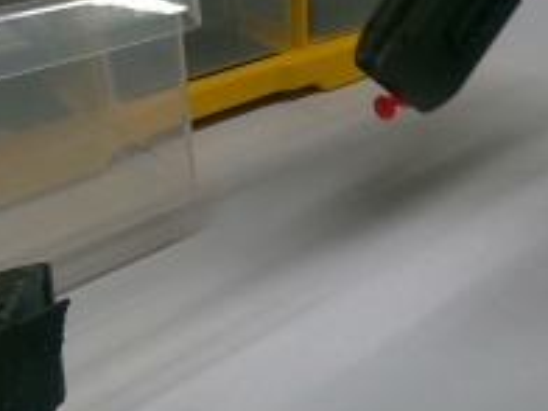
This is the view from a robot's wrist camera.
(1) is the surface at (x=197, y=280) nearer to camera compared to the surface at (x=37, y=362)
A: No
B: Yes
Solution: A
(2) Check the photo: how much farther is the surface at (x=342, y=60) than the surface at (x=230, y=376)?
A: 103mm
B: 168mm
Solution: B
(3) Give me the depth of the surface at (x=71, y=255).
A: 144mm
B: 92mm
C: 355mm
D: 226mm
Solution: D
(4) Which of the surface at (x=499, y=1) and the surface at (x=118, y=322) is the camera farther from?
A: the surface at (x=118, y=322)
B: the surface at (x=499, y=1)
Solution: A
